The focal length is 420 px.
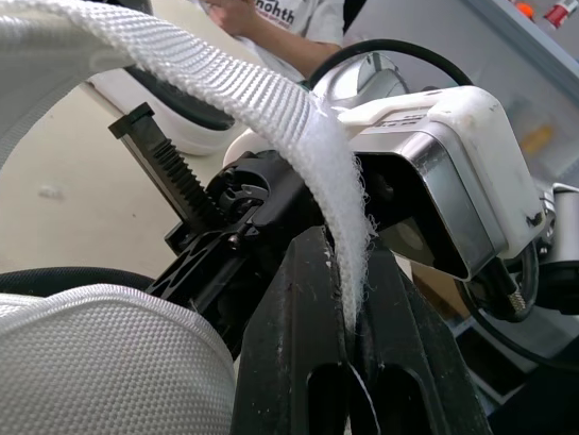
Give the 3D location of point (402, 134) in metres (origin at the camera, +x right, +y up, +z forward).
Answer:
(0.027, 0.020, 0.101)

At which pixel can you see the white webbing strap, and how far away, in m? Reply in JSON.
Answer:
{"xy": [165, 47], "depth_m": 0.068}

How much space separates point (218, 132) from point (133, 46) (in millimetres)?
236

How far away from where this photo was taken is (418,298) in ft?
0.239

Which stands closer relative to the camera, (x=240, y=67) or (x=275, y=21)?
(x=240, y=67)

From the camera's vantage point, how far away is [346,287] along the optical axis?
68 mm

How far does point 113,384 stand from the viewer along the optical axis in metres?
0.084

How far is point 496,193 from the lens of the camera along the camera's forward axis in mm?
96

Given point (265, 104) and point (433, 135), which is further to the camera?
point (433, 135)

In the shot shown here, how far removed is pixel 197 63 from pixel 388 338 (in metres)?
0.053

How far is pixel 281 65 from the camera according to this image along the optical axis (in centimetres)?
96.5

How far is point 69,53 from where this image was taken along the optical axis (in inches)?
2.89

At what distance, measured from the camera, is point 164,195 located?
0.471 feet

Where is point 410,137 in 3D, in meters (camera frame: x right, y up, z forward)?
(0.028, 0.018, 0.096)

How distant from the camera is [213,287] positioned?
0.119 m

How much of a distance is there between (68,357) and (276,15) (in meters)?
1.014

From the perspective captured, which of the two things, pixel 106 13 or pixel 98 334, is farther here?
pixel 98 334
